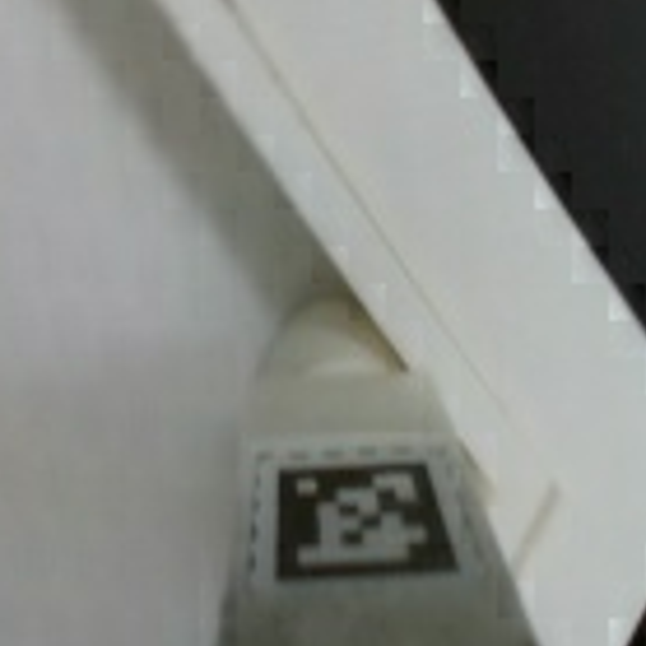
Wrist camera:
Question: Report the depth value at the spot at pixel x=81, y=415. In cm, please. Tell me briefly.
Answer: I'd estimate 14.8 centimeters.

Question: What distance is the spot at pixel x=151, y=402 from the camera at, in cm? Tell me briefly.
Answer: Around 14.8 centimeters.

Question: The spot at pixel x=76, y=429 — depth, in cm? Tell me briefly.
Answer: Roughly 14.8 centimeters from the viewpoint.

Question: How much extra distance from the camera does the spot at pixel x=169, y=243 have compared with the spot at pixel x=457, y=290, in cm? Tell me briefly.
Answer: I'd say 2.2 centimeters.

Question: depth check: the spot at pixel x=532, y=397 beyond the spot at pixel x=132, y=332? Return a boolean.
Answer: False

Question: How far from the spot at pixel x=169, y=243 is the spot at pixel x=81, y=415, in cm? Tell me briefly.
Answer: Roughly 2.7 centimeters.

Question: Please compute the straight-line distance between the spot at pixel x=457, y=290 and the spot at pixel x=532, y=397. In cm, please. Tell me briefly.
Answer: About 1.7 centimeters.

